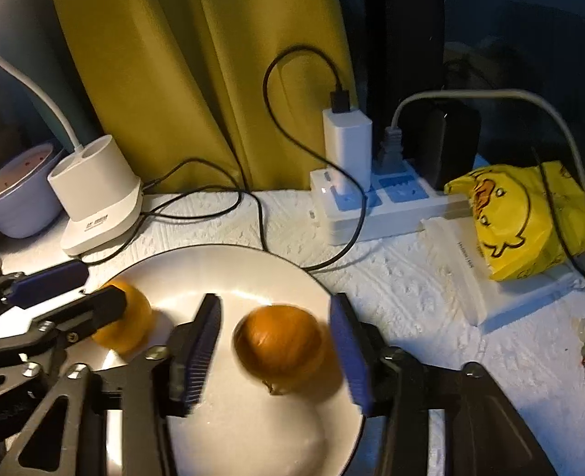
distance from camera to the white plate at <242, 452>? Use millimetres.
105 mm
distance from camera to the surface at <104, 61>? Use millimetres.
173 mm
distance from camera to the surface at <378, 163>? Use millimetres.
220 mm
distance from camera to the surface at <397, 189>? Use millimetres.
209 mm
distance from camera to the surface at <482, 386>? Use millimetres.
59 mm
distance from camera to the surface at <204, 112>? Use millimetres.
214 mm
